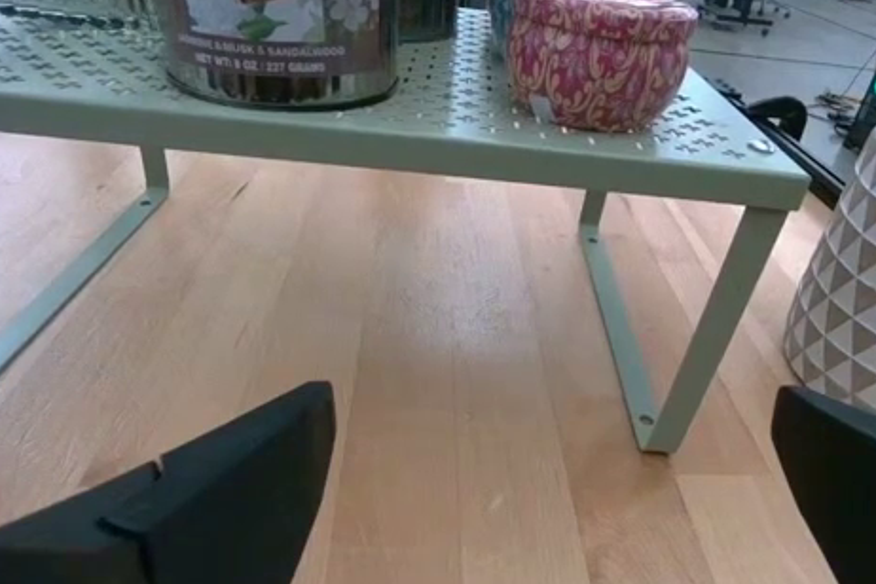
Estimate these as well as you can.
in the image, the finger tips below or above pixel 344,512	above
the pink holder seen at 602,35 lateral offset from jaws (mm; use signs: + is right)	18
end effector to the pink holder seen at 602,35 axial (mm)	106
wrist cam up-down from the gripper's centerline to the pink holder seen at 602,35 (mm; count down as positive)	-69
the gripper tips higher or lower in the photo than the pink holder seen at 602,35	lower
